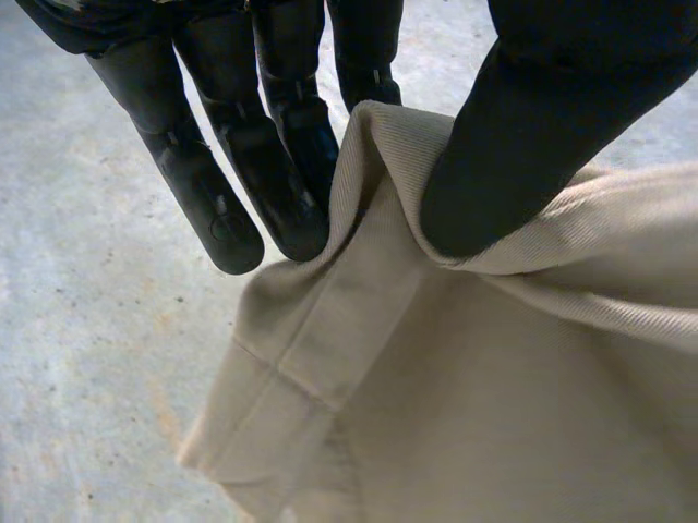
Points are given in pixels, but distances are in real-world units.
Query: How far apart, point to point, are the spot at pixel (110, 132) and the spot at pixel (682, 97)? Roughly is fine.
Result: 1021 millimeters
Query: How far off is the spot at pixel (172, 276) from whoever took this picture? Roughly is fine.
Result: 627 millimeters
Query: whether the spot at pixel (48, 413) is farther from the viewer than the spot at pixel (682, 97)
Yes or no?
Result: No
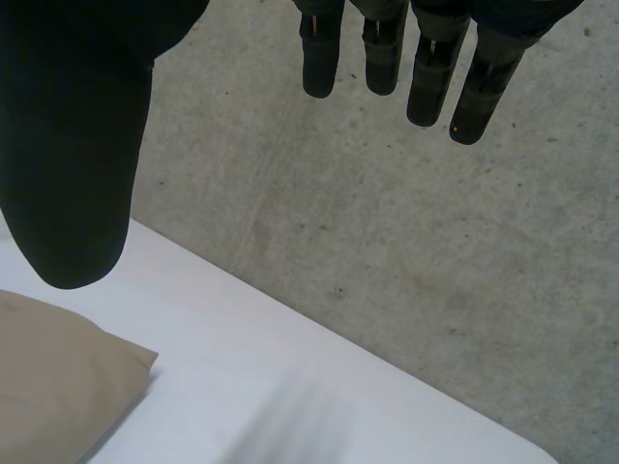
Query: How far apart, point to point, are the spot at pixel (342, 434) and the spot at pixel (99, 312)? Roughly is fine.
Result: 352 millimeters
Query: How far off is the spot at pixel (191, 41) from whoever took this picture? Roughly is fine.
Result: 720 millimeters
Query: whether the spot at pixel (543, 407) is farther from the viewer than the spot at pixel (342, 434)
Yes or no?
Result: Yes
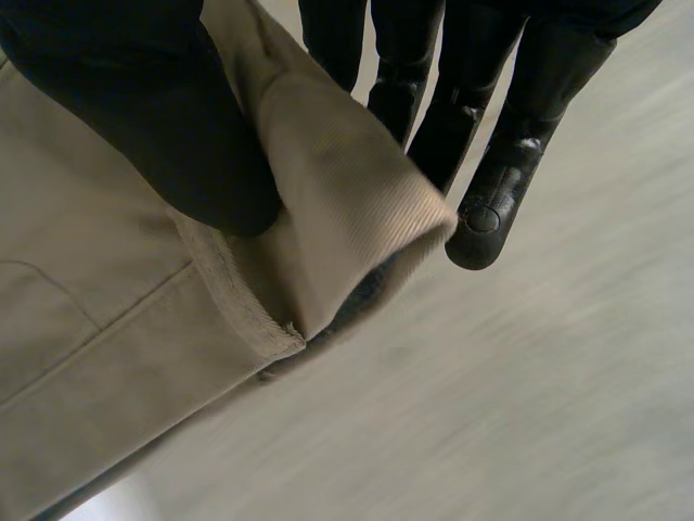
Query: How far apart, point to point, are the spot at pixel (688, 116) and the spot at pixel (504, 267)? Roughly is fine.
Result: 387 millimeters
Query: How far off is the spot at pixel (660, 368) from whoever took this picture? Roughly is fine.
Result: 556 millimeters
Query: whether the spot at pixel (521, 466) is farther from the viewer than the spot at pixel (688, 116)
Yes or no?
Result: No
